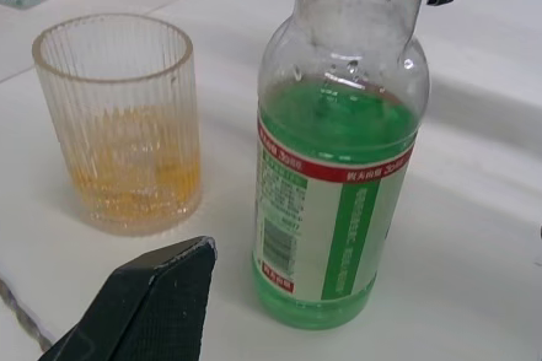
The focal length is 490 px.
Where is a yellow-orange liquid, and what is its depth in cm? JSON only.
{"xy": [134, 157], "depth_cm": 23.2}
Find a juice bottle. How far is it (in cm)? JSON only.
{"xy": [344, 69], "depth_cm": 16.1}
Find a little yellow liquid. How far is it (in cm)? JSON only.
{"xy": [328, 122], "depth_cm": 16.5}
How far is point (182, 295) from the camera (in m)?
0.082
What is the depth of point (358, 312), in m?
0.236
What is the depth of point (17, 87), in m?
0.346
